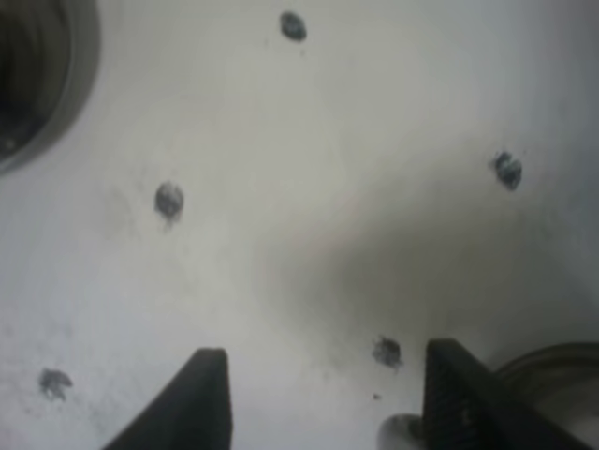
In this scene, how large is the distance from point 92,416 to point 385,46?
0.508ft

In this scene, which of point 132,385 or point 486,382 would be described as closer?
point 486,382

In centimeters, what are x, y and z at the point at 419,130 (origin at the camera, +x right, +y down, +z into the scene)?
(4.0, -3.2, 18.7)

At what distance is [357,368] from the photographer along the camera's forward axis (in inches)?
7.28

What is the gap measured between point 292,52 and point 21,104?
0.09 meters

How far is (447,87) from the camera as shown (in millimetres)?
188

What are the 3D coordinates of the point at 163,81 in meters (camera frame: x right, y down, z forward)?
(-0.045, -0.049, 0.188)

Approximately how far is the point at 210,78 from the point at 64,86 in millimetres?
47

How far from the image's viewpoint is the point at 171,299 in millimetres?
186

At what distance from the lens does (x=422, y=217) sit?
18.6 centimetres

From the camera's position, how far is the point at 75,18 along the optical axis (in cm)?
18.7

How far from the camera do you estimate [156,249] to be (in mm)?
187

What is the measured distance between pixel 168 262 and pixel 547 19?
0.488ft

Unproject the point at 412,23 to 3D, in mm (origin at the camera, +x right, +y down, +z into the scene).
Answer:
(38, -68, 188)

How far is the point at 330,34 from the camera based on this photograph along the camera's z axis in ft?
0.62

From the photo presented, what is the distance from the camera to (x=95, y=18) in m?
0.19

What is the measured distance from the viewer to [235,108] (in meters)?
0.19

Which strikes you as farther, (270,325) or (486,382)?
(270,325)

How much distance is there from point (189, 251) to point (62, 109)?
0.06 m

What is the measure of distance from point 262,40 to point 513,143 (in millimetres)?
90

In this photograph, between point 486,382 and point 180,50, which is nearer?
point 486,382
